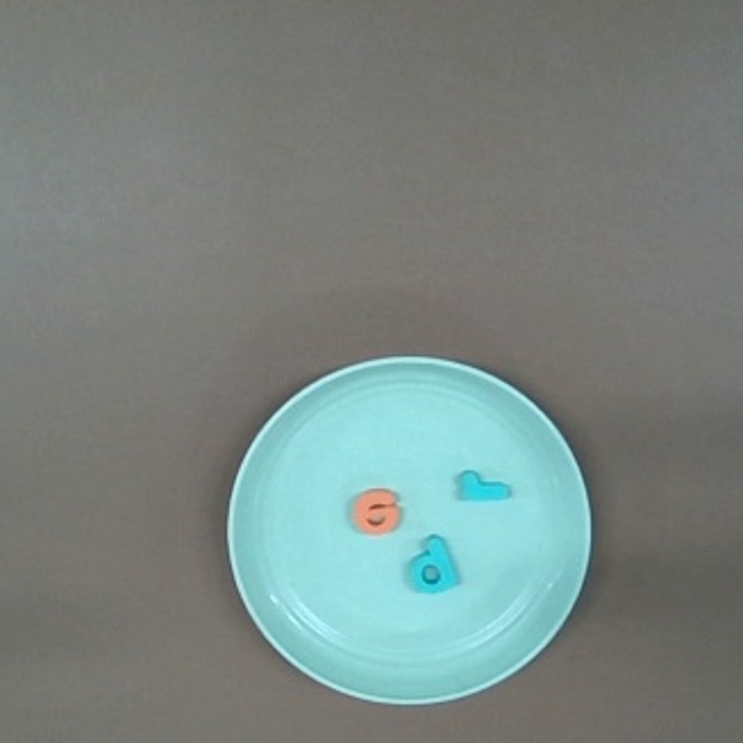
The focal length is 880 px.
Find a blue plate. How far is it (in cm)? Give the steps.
Location: (410, 519)
Opposite edges: (228, 530), (589, 530)
Size in the image = 589 - 228 = 361 px
True size: about 19.8 cm
Depth = focal length * true size / size in the image = 880 * 19.8 / 361 = 48.3 cm
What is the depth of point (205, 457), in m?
0.498
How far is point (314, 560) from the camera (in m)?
0.503
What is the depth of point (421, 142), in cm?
45.5
